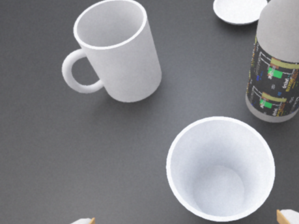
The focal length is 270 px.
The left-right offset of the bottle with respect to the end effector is 4 inches right.
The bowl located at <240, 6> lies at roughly 18 inches from the camera.
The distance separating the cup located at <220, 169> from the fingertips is 7 inches.
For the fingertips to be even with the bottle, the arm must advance 3 inches.
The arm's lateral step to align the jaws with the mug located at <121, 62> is 3 inches left.
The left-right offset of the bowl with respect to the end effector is 4 inches right.
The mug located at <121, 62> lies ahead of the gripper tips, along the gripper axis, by 6 inches.
